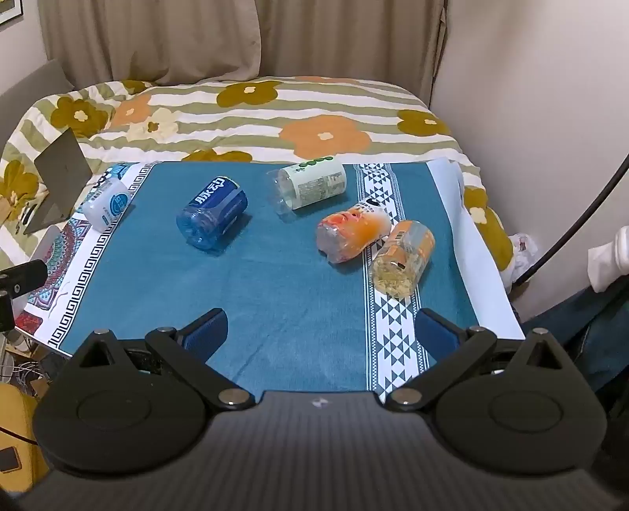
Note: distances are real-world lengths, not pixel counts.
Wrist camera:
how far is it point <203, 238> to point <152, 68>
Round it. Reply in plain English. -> The distance of point <203, 238> from point <152, 68> is about 61 inches.
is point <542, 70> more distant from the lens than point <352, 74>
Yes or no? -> no
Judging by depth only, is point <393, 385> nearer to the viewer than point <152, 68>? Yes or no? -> yes
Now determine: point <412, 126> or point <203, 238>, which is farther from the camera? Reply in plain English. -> Looking at point <412, 126> and point <203, 238>, the one further back is point <412, 126>.
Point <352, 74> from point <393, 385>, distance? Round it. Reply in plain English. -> The distance from point <352, 74> to point <393, 385> is 59 inches.
